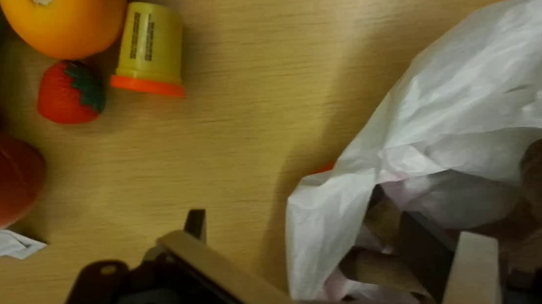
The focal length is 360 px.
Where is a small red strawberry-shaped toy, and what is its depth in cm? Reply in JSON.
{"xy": [71, 97], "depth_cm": 24.4}
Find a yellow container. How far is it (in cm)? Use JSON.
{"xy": [150, 55], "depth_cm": 23.0}
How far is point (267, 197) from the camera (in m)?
0.314
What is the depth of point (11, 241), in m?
0.312
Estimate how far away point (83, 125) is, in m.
0.294
